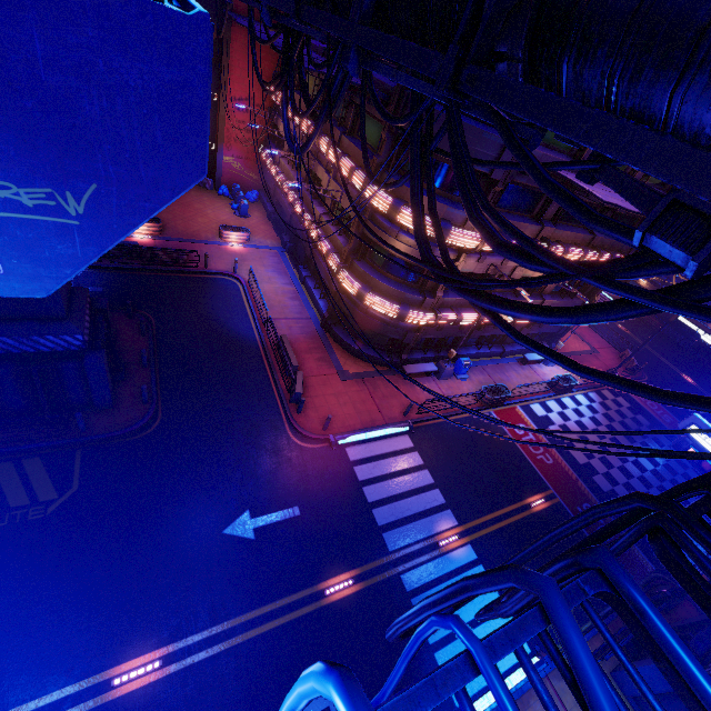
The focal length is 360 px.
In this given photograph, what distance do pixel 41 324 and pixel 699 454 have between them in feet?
53.5

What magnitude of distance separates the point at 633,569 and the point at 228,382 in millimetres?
21940

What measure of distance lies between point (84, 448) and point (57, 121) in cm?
1159

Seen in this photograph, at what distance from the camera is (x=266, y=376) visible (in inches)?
747

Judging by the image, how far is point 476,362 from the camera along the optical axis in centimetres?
2581

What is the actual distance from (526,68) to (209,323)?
2000 centimetres

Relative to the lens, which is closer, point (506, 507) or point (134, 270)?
point (506, 507)

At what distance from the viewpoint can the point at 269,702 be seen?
10156 millimetres

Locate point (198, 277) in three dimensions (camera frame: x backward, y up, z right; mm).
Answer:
(-23297, 5133, -10302)

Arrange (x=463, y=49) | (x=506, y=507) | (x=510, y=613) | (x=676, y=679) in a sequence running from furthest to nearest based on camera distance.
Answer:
(x=506, y=507) > (x=463, y=49) > (x=510, y=613) > (x=676, y=679)

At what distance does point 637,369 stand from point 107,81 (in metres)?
39.2

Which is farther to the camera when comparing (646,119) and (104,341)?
(104,341)

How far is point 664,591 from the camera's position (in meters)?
16.0

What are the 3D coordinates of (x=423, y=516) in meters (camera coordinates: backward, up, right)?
(-15.91, -7.18, 3.06)

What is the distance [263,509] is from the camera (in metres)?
14.0

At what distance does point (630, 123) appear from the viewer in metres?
2.12

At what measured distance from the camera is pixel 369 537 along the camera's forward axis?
570 inches

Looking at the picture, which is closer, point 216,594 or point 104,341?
point 216,594

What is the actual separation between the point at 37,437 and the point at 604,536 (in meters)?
17.1

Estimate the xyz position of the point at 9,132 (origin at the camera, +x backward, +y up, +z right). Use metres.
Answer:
(-6.35, 3.98, -6.18)

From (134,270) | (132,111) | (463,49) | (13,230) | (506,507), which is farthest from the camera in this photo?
(134,270)

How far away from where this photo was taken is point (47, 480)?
40.7 feet

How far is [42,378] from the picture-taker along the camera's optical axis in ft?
41.6
